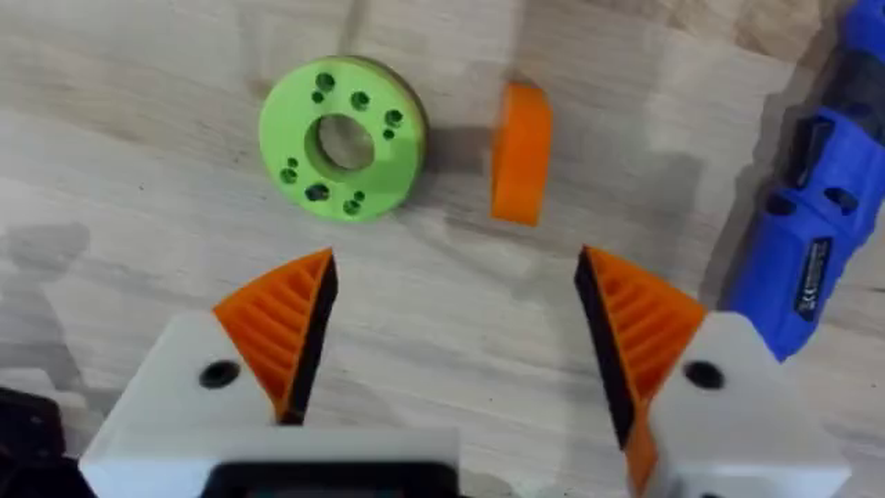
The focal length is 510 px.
The real-world distance between the green disc at (342, 85) and the blue screwdriver at (816, 226) is approximately 247 millimeters.
The green disc has a width of 88 millimeters.
The blue screwdriver lies at roughly 251 millimeters from the camera.
